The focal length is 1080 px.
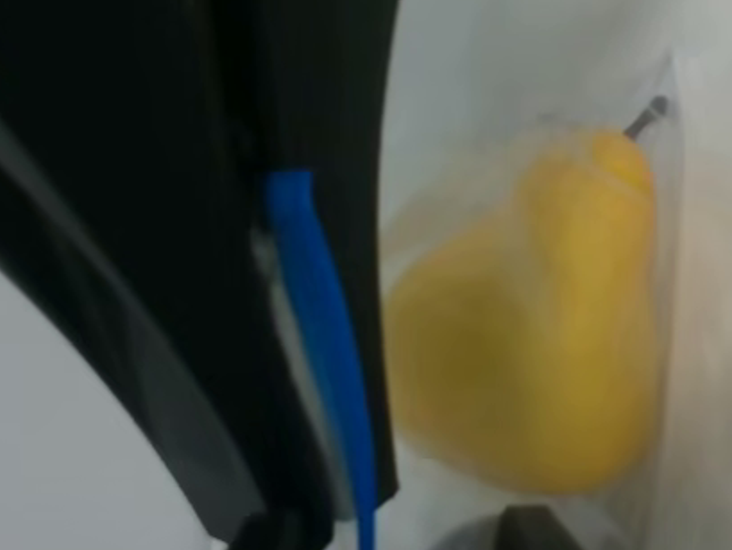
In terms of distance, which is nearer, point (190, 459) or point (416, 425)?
point (190, 459)

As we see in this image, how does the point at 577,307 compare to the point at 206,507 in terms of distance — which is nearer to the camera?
the point at 206,507

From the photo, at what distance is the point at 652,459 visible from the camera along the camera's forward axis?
0.25 meters

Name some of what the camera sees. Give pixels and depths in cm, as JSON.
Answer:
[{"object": "yellow pear", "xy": [543, 334], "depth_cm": 21.4}]

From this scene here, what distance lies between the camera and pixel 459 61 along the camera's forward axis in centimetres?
31.4

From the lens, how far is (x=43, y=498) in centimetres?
46.2

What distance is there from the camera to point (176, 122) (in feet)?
0.31

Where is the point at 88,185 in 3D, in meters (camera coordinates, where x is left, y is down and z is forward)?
(0.023, -0.007, 0.091)

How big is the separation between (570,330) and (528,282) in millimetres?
13

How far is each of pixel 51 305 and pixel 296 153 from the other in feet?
0.13

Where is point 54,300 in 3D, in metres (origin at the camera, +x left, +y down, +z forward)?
(0.035, 0.003, 0.123)

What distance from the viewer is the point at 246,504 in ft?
0.39

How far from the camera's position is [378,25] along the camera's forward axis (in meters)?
0.10

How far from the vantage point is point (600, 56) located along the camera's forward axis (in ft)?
0.88

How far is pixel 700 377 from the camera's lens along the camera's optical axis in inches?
9.41

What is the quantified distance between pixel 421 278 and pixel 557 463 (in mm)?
49

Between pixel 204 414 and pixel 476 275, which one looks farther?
pixel 476 275

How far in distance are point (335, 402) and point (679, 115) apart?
163 millimetres
